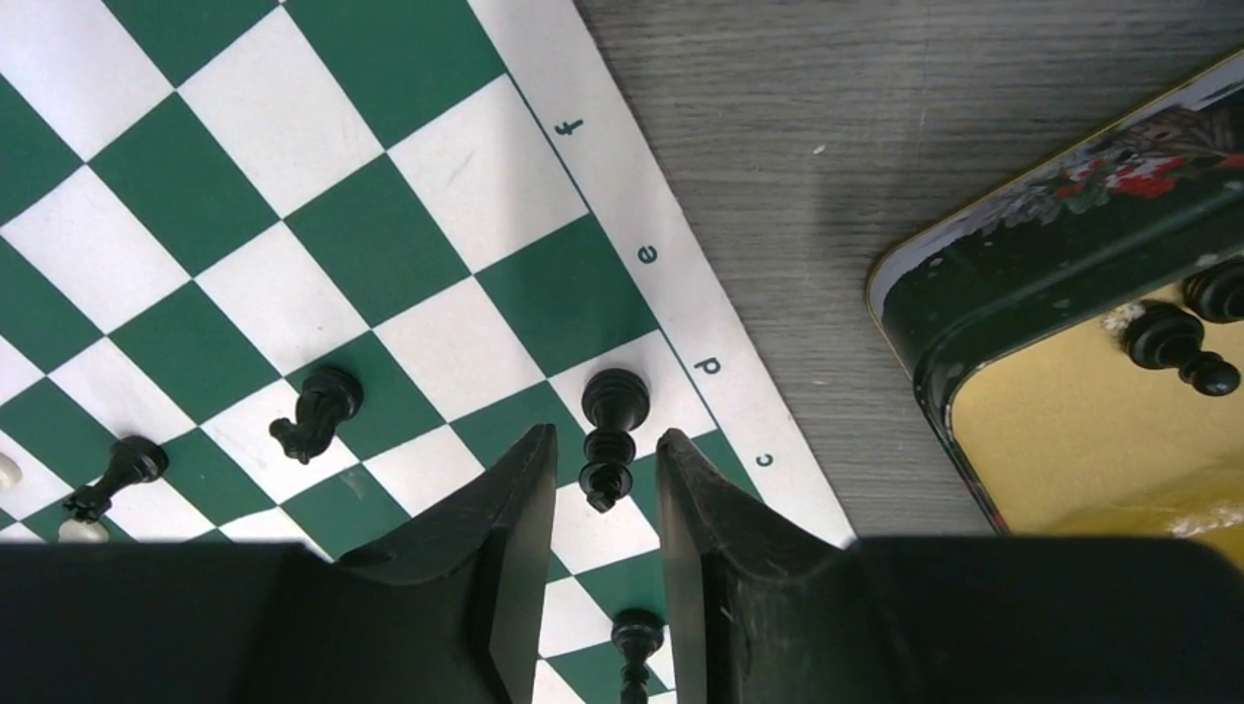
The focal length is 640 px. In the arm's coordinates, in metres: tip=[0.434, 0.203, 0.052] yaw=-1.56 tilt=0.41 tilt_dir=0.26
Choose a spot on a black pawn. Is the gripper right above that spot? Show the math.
Black pawn: pixel (615, 395)
Going straight down, the gripper lands at: (615, 372)
Error right in the picture ≈ 0.000 m
Error up in the picture ≈ -0.004 m
Picture right, in the arm's axes = (cos(yaw), sin(yaw)) = (cos(-1.56), sin(-1.56)) = (0.011, -1.000)
Picture up, in the arm's axes = (-sin(yaw), cos(yaw)) = (1.000, 0.011)
Move = error right · picture right + error up · picture up = 0.000 · (0.011, -1.000) + (-0.004) · (1.000, 0.011) = (-0.004, 0.000) m
Target = tip + move = (0.434, 0.203) + (-0.004, 0.000) = (0.430, 0.203) m
Length of the move = √((-0.004)² + 0.000²) = 0.004 m
Lined up (within 0.02 m)? 0.004 < 0.02, so yes
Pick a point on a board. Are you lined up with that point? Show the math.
Board: pixel (344, 184)
Going straight down, the gripper lands at: (615, 372)
Error right in the picture ≈ -0.070 m
Error up in the picture ≈ 0.051 m
Picture right, in the arm's axes = (cos(yaw), sin(yaw)) = (cos(-1.56), sin(-1.56)) = (0.011, -1.000)
Picture up, in the arm's axes = (-sin(yaw), cos(yaw)) = (1.000, 0.011)
Move = error right · picture right + error up · picture up = -0.070 · (0.011, -1.000) + 0.051 · (1.000, 0.011) = (0.050, 0.071) m
Target = tip + move = (0.434, 0.203) + (0.050, 0.071) = (0.484, 0.274) m
Length of the move = √(0.050² + 0.071²) = 0.087 m
Lined up (within 0.02 m)? 0.087 ≥ 0.02, so no
